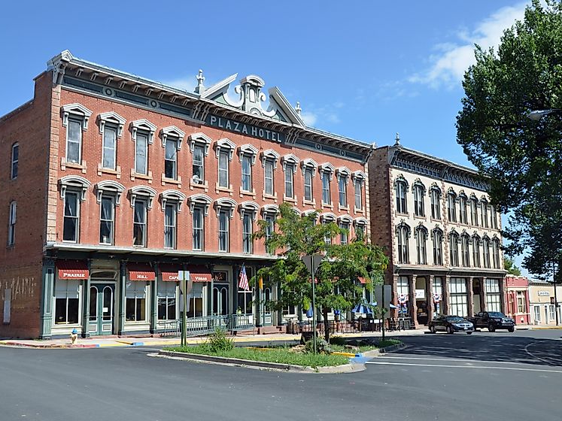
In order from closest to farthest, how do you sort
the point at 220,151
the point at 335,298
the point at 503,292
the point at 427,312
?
1. the point at 335,298
2. the point at 220,151
3. the point at 427,312
4. the point at 503,292

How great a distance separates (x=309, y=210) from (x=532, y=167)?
1810 cm

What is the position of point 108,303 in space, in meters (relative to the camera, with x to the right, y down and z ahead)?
(-8.65, 4.67, 30.74)

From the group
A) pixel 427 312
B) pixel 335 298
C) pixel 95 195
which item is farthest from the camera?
pixel 427 312

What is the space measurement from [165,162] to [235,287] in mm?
8723

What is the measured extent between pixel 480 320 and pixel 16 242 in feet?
114

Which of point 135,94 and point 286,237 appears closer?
point 286,237

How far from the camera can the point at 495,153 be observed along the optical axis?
28.9 metres

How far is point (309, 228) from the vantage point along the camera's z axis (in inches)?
957

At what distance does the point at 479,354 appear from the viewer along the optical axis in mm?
23681

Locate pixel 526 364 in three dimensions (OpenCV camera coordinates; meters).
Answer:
(7.96, 5.01, 19.69)

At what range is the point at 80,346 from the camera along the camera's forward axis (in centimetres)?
2544

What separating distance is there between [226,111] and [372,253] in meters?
16.1

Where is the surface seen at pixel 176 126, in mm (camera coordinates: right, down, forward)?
(-5898, -4733, 34474)

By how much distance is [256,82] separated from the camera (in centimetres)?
3889

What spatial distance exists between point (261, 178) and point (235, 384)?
26.3 meters

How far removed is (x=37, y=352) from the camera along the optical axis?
2196 centimetres

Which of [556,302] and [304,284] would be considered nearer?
[304,284]

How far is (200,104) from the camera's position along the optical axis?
115 feet

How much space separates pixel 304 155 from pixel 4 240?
64.5 ft

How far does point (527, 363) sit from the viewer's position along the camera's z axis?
799 inches

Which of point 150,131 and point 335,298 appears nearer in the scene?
point 335,298

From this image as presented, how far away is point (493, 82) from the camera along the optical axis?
26788 mm
